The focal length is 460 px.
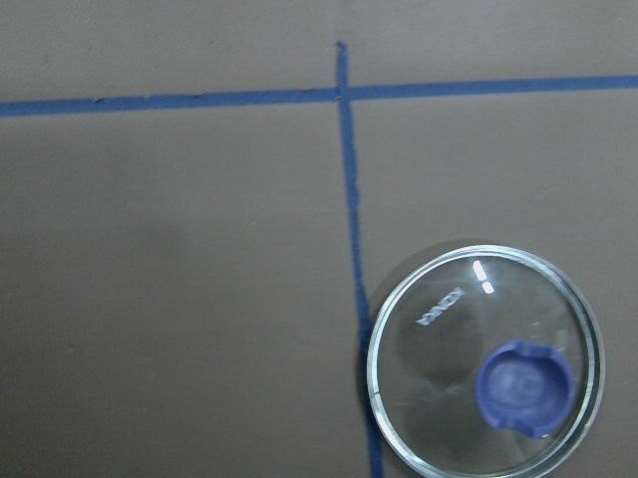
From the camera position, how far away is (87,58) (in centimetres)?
30.9

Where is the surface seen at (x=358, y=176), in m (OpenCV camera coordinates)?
(0.027, -0.046, 0.325)

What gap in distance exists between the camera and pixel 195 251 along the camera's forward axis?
1.033 feet

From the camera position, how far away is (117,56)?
310mm

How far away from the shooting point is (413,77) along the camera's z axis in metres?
0.330

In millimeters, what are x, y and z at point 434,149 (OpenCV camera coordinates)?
(82, -66, 331)

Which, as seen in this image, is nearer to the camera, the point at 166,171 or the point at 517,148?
the point at 166,171

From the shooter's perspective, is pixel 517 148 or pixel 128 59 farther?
pixel 517 148

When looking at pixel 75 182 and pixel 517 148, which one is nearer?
pixel 75 182

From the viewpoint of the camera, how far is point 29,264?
0.305 meters

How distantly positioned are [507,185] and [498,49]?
9.9 cm

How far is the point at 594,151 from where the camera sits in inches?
13.52

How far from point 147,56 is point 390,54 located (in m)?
0.167

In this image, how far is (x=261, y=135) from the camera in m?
0.319

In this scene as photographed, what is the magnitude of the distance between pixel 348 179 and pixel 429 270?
84 millimetres

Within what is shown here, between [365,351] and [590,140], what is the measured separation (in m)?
0.228

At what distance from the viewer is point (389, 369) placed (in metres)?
0.319

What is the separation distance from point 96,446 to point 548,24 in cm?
43.6

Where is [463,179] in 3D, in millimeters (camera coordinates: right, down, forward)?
(103, -45, 333)

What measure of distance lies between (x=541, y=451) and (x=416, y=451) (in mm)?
90

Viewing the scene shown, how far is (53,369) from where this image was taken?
0.306 meters
